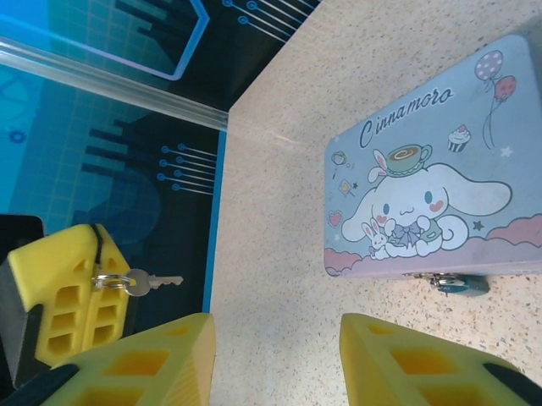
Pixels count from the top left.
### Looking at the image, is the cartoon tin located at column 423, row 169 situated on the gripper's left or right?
right

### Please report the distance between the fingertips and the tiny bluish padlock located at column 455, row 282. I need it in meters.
0.182

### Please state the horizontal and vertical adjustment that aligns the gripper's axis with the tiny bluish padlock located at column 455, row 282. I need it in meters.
0.123 to the right, then 0.074 down

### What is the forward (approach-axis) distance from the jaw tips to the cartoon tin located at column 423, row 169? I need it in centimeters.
13.8

